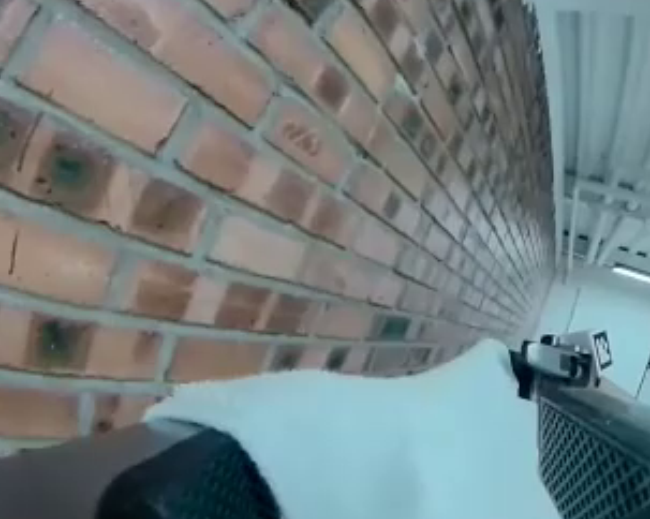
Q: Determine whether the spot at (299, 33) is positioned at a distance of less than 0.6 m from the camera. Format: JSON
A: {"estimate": true}
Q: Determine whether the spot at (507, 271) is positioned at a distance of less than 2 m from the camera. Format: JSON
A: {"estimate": true}
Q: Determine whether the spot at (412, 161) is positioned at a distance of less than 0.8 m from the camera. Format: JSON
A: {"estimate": true}
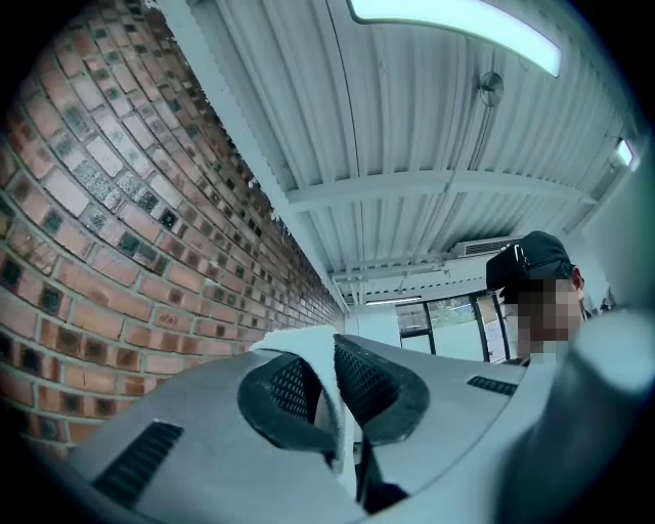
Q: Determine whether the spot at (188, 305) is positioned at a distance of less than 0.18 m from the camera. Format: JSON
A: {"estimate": false}
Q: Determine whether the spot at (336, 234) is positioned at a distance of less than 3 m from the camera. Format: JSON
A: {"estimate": true}
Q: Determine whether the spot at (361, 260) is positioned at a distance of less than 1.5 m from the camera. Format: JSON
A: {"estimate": false}
